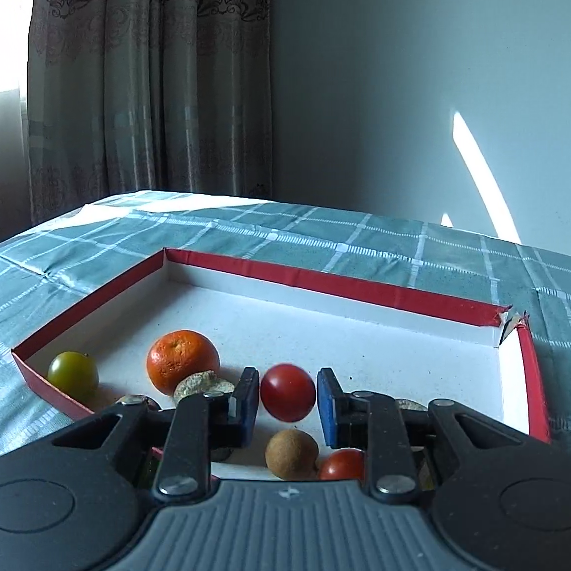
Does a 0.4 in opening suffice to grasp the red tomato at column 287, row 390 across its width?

no

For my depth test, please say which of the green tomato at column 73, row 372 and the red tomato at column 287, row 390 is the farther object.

green tomato

